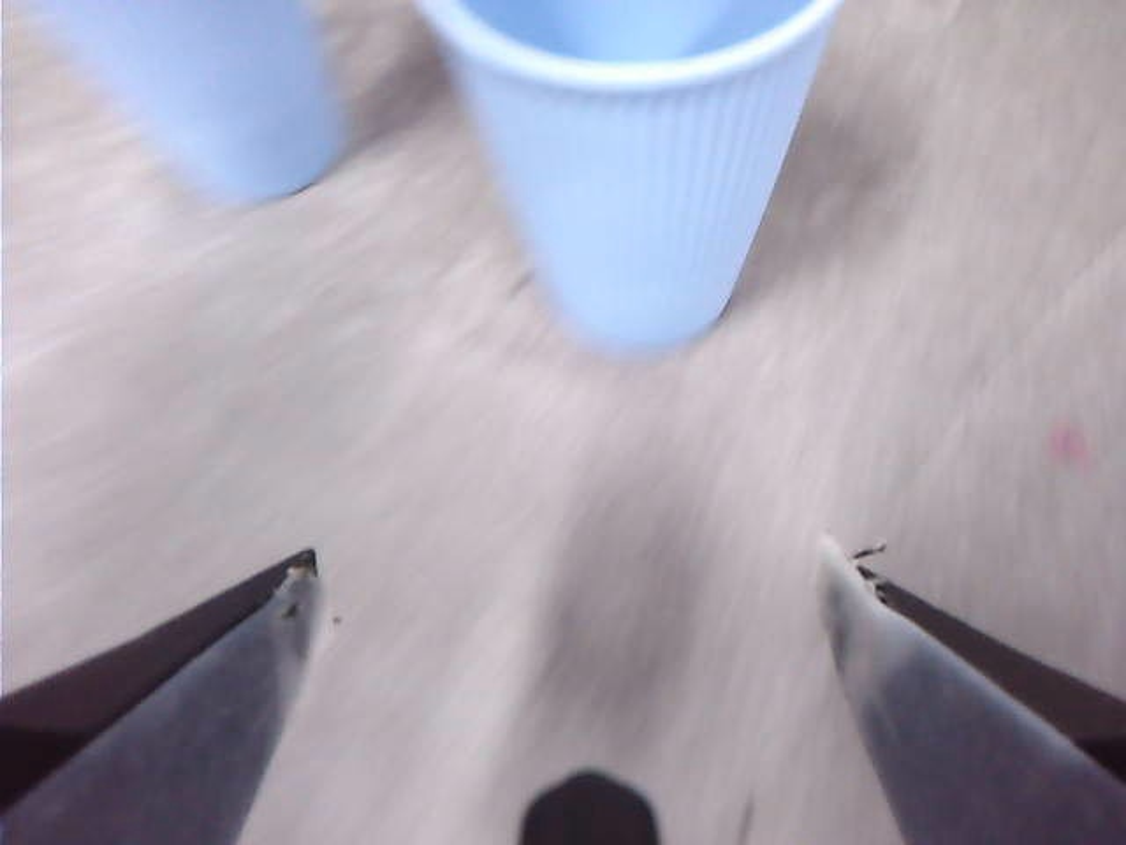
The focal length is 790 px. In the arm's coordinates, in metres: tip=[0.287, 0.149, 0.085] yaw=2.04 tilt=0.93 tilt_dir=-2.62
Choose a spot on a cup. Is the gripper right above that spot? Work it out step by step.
Cup: at (636, 122)
Spot straight below the gripper: (590, 676)
Error right in the image ≈ 0.011 m
Error up in the image ≈ 0.071 m
Image right, in the arm's axes = (cos(yaw), sin(yaw)) = (cos(2.04), sin(2.04)) = (-0.452, 0.892)
Image up, in the arm's axes = (-sin(yaw), cos(yaw)) = (-0.892, -0.452)
Move = error right × image right + error up × image up = 0.011 × (-0.452, 0.892) + 0.071 × (-0.892, -0.452) = (-0.068, -0.022) m
New position = tip + move = (0.287, 0.149) + (-0.068, -0.022) = (0.219, 0.127) m
Length of the move = √((-0.068)² + (-0.022)²) = 0.071 m
Lined up (within 0.02 m)? 0.071 ≥ 0.02, so no
